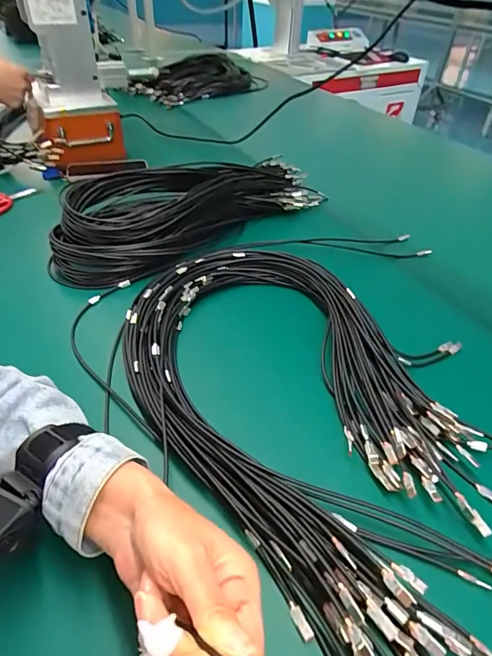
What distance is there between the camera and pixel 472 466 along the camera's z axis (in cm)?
38.7

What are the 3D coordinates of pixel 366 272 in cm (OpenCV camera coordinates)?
(20.1, -9.3, 68.7)

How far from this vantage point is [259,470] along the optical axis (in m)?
0.35

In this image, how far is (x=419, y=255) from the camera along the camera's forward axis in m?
0.69

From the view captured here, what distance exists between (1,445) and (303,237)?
53.0 cm

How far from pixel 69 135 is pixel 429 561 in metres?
0.97

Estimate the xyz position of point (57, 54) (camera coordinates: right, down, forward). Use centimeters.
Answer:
(-39.2, -56.8, 85.4)

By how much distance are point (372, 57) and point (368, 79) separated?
0.11 m

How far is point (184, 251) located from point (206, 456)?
331mm

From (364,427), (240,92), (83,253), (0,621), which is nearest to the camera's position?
(0,621)

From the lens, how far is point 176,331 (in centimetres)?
52.1

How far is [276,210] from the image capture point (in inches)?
30.10

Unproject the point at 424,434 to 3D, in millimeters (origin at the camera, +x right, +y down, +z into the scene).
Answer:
(179, 106, 411)

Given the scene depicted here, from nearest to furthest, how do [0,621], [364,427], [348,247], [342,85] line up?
[0,621]
[364,427]
[348,247]
[342,85]

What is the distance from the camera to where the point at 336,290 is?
0.52m

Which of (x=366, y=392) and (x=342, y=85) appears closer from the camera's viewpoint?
(x=366, y=392)

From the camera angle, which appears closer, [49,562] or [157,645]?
[157,645]

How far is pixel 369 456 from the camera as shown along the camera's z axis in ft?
1.26

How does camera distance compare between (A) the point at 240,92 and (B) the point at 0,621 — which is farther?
(A) the point at 240,92

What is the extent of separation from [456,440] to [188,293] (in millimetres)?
359

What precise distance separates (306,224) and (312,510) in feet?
1.72

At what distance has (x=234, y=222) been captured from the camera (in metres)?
0.72

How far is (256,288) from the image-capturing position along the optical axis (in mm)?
605
